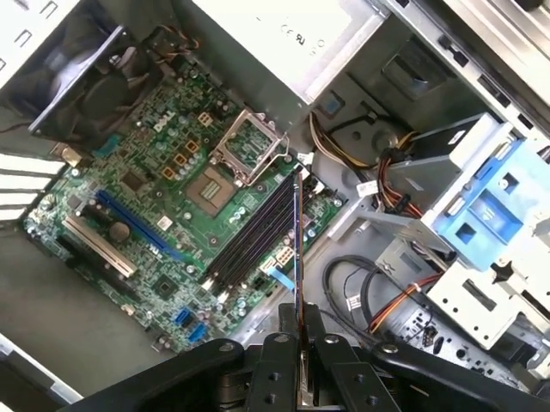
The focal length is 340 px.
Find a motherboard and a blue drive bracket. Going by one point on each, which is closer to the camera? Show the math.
Motherboard: pixel (173, 221), depth ≈ 35.8 cm
Blue drive bracket: pixel (510, 184), depth ≈ 22.2 cm
Comparison: 22.2 < 35.8
Answer: blue drive bracket
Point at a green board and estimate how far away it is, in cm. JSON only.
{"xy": [155, 159], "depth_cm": 35.3}
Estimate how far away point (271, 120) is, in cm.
33.1
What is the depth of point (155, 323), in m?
0.361
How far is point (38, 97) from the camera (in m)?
0.213
